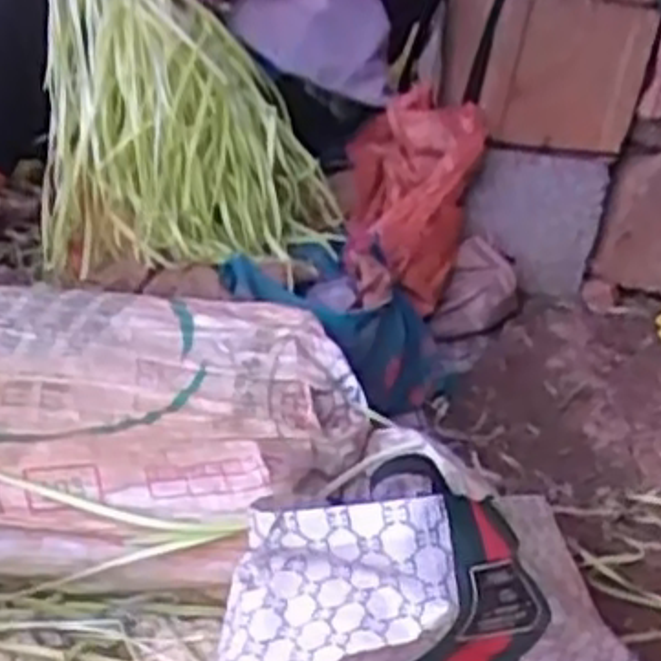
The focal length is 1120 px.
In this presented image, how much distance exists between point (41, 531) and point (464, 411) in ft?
1.907

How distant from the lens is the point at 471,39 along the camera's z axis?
137.1 centimetres

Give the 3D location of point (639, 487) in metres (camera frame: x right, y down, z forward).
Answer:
(0.323, 0.165, 1.174)

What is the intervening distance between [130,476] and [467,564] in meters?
0.295

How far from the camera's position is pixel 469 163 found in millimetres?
1369

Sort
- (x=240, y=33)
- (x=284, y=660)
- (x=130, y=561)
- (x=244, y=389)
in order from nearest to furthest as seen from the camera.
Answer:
(x=284, y=660) < (x=130, y=561) < (x=244, y=389) < (x=240, y=33)

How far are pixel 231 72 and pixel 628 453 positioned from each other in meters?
0.612

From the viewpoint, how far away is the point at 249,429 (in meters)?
0.938

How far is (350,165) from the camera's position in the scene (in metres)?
1.429

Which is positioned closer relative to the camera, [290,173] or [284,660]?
[284,660]

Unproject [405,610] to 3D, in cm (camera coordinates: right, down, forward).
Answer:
(4.8, 18.0, 70.9)

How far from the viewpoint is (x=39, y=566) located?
2.865 feet

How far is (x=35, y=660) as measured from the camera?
2.799ft

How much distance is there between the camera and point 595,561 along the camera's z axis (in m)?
1.081

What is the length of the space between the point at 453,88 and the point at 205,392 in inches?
23.25

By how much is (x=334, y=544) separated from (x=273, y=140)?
66.1 cm

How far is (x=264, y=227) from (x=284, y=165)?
0.088 metres

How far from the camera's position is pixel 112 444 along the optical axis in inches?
35.89

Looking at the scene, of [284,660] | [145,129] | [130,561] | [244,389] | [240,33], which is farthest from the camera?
[240,33]

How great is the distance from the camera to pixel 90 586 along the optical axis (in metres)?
0.888

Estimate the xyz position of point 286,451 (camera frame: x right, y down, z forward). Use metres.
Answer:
(-0.036, 0.099, 0.908)

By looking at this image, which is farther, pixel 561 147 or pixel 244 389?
pixel 561 147

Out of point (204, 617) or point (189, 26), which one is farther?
point (189, 26)
